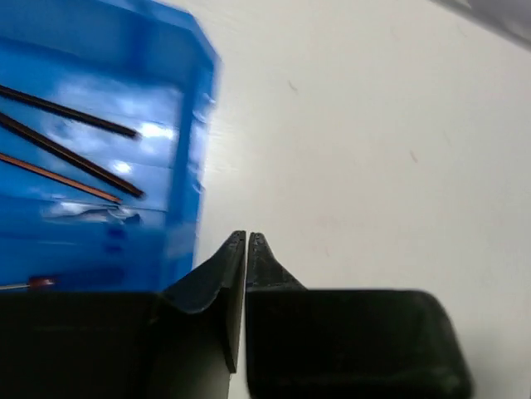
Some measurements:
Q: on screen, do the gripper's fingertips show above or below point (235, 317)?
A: above
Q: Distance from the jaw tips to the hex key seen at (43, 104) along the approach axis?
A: approx. 14.8 centimeters
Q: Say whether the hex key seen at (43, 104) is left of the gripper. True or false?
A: true
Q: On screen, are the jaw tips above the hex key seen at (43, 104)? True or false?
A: false
